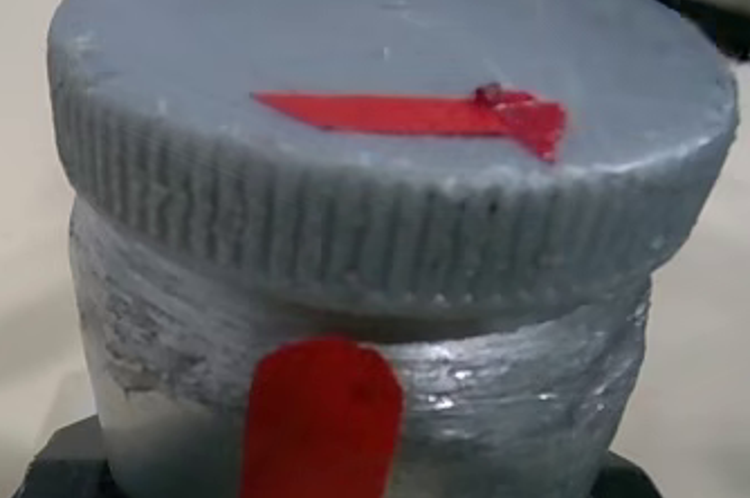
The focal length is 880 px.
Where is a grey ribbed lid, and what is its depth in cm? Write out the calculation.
Pixel: (196, 28)
Edges: (51, 102), (733, 132)
Size in the image = sqrt((733 - 51)**2 + (132 - 102)**2) = 683 px
Physical size ~ 4.6 cm
Distance = focal length * physical size / size in the image = 880 * 4.6 / 683 = 5.9 cm
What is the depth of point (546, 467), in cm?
6.1
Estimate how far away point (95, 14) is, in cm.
6.4
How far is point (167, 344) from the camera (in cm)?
5.9
